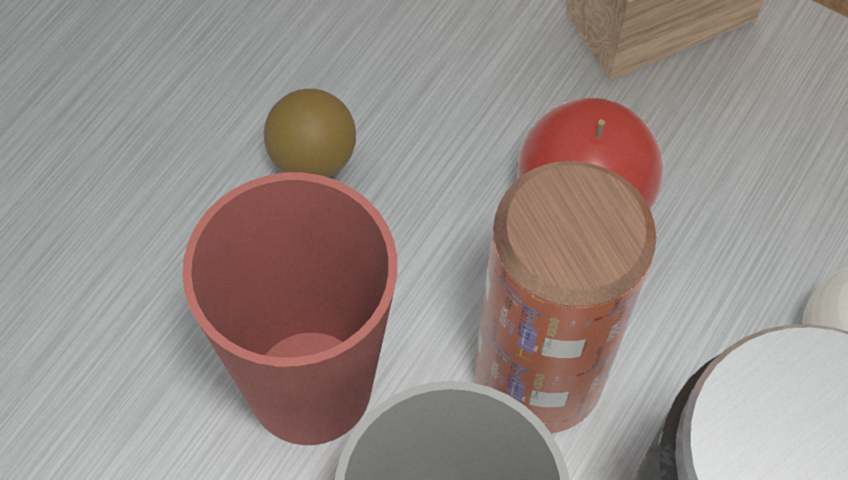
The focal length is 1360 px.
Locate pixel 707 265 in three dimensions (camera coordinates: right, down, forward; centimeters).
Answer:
(12.1, 1.1, 58.3)

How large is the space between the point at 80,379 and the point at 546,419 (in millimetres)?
190

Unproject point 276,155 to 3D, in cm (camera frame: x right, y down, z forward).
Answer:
(-6.2, -3.6, 57.4)

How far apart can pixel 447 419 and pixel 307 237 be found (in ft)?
0.28

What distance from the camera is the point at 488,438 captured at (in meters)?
0.48

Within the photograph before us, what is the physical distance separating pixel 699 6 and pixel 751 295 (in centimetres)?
13.0

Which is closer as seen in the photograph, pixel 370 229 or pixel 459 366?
pixel 370 229

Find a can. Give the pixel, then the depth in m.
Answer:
(562,287), 0.429 m

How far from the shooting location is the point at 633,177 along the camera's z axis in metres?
0.55

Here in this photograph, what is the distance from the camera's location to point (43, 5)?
0.64 metres

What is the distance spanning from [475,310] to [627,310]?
0.416 ft

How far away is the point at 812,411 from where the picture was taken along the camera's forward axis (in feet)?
1.29

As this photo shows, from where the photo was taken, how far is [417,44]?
0.63m

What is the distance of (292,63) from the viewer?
2.053 feet

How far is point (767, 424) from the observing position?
390 mm

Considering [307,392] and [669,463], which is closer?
[669,463]

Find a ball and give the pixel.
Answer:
(310, 133)

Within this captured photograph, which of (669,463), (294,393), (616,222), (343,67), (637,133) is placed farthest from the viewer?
(343,67)

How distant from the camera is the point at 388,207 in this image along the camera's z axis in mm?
593
